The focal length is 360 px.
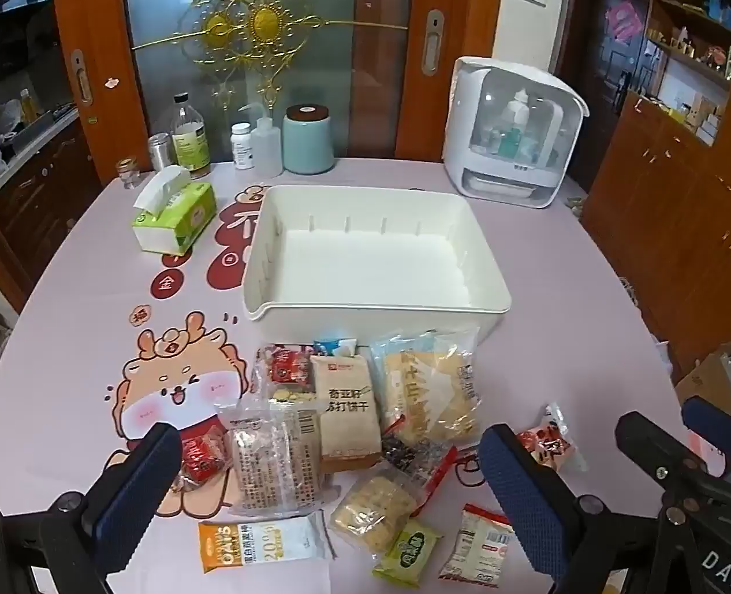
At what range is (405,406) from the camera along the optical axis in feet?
1.19

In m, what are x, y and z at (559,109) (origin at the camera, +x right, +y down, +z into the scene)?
(0.391, -0.374, 0.557)

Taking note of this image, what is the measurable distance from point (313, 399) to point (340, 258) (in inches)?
10.78

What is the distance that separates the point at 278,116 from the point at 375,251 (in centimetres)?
43.5

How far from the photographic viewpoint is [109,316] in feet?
1.40

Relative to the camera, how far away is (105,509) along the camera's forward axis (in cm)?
5.3

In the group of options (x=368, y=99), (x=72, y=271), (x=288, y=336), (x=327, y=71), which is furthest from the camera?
(x=368, y=99)

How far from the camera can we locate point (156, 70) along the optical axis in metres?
0.57

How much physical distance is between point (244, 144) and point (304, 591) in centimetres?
76.7

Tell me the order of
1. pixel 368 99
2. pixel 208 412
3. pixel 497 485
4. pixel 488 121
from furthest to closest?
pixel 368 99, pixel 488 121, pixel 208 412, pixel 497 485

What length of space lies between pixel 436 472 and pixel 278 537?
6.65 inches

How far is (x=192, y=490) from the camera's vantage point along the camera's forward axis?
0.29 meters

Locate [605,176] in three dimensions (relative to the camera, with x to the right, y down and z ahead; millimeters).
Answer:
(1589, -813, 1848)

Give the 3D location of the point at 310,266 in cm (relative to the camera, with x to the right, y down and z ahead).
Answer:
(-8.1, -4.6, 52.8)

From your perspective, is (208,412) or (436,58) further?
(436,58)

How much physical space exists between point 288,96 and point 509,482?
82.1 centimetres

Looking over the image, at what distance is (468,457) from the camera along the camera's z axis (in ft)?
1.17

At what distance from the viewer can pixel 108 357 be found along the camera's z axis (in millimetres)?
384

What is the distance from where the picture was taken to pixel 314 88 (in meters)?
0.70

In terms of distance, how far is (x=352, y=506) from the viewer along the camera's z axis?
0.28 m

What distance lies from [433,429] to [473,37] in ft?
2.50

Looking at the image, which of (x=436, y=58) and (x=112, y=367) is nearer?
(x=112, y=367)

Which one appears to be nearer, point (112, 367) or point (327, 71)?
point (112, 367)
